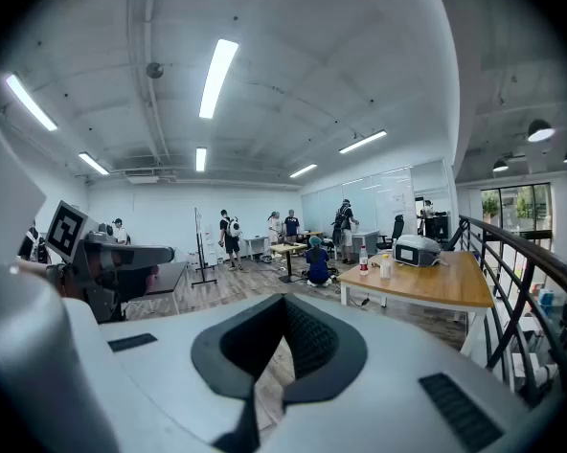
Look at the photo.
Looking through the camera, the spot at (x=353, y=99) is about 2.33 meters away.
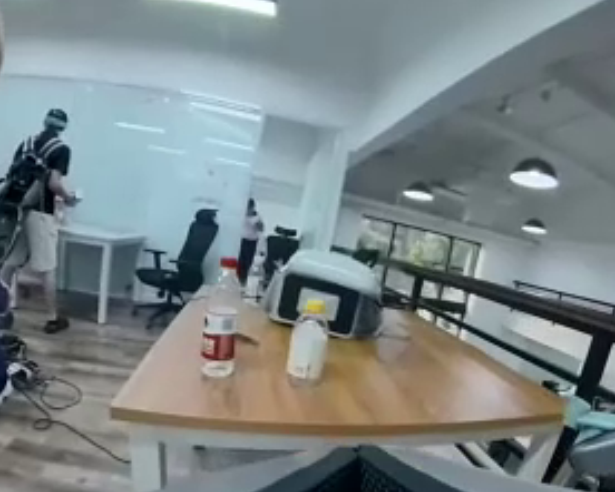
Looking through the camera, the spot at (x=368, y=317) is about 1.00 meters away.
